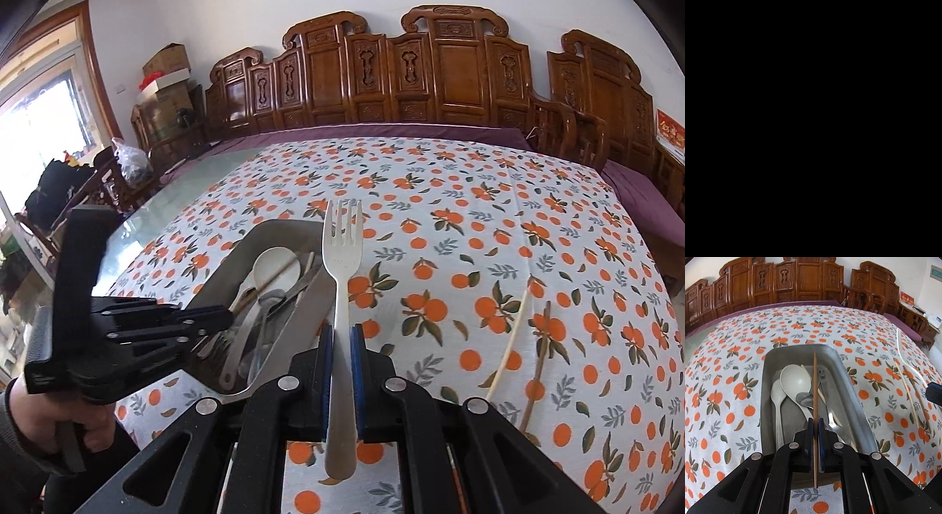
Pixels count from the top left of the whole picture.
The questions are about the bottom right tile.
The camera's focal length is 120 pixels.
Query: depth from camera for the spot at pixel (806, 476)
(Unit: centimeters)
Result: The spot at pixel (806, 476) sits about 12.8 centimeters away.
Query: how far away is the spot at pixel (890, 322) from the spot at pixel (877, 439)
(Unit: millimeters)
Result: It comes to 700 millimeters.
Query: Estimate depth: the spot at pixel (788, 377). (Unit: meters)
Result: Around 0.192 meters.
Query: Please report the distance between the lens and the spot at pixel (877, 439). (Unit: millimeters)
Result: Approximately 163 millimeters.
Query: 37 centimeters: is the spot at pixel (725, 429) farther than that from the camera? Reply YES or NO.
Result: NO
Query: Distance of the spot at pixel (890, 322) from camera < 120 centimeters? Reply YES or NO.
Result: YES
